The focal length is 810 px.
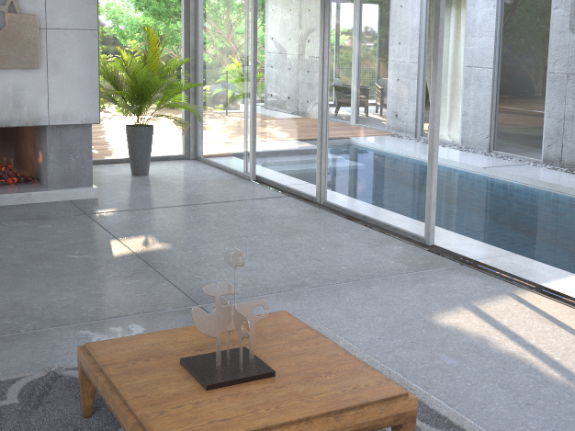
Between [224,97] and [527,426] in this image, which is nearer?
[527,426]

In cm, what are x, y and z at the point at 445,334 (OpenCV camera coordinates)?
(93, 69, 481)

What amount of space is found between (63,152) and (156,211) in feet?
4.18

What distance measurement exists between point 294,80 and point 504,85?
14.5ft

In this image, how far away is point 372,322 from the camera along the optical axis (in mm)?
4991

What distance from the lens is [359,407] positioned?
3.12m

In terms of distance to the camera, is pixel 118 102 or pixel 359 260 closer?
pixel 359 260

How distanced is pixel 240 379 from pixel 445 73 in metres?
10.4

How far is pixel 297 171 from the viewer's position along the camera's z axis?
874 cm

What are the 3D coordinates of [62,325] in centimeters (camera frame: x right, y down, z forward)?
(-132, 64, 490)

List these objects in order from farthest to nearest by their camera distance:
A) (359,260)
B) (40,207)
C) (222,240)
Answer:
(40,207) > (222,240) > (359,260)

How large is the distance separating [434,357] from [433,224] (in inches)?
94.1

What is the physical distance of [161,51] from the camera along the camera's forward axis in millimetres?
9857

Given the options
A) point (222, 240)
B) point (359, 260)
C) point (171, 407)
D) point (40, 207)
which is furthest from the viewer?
point (40, 207)

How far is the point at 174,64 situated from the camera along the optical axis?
1030 cm

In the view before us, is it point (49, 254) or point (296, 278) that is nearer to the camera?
point (296, 278)

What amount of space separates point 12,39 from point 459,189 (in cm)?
517

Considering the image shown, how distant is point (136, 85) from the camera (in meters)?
9.45

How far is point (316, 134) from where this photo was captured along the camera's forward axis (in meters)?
8.29

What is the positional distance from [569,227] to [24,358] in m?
5.33

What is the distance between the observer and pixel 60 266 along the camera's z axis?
6.05 metres

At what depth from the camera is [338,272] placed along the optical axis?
5997 mm

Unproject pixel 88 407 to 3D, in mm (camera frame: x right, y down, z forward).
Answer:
(-882, 849, 3726)
